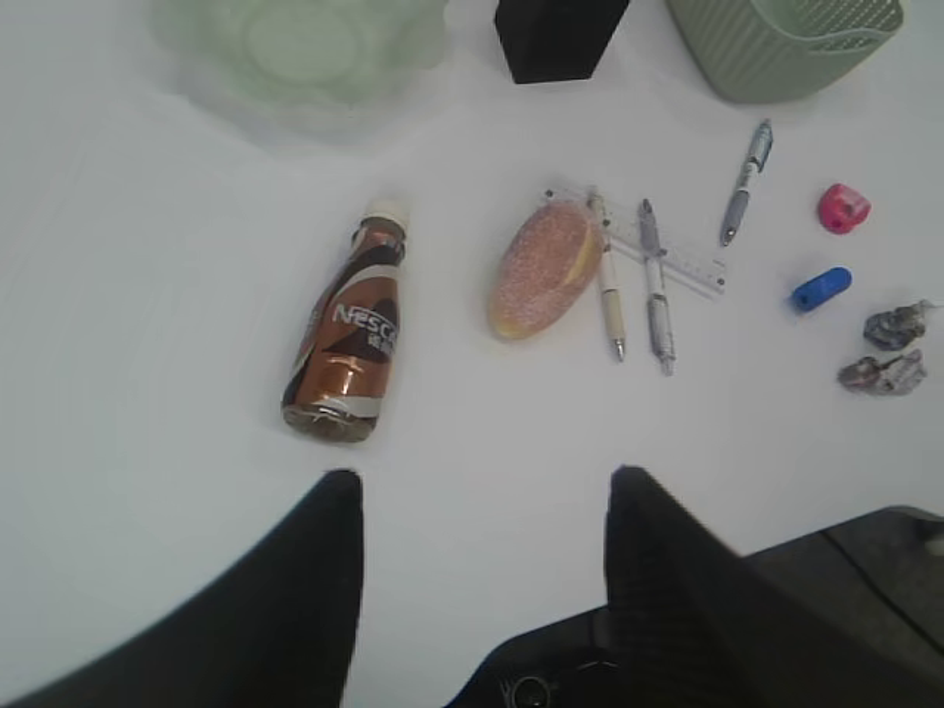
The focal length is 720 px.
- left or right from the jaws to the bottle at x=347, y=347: left
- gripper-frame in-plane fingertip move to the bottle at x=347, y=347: left 0.08 meters and down 0.09 meters
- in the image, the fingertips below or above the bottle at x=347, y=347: below
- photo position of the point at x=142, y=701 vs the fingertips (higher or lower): lower
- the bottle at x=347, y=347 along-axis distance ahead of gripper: 0.29 meters
